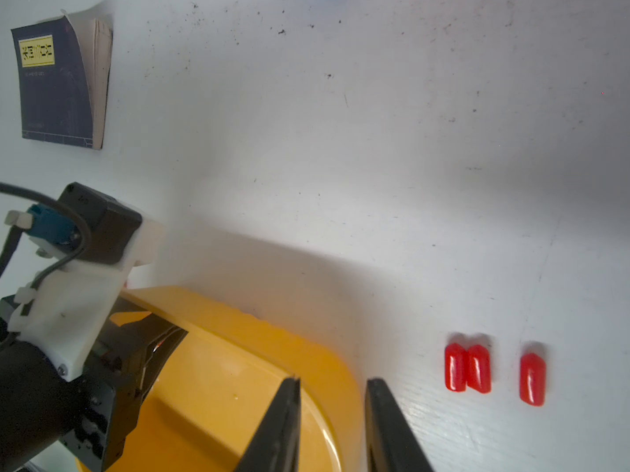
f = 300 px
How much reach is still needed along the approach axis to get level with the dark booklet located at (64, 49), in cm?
31.6 cm forward.
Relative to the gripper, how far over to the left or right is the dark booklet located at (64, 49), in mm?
Just about 297 mm to the left.
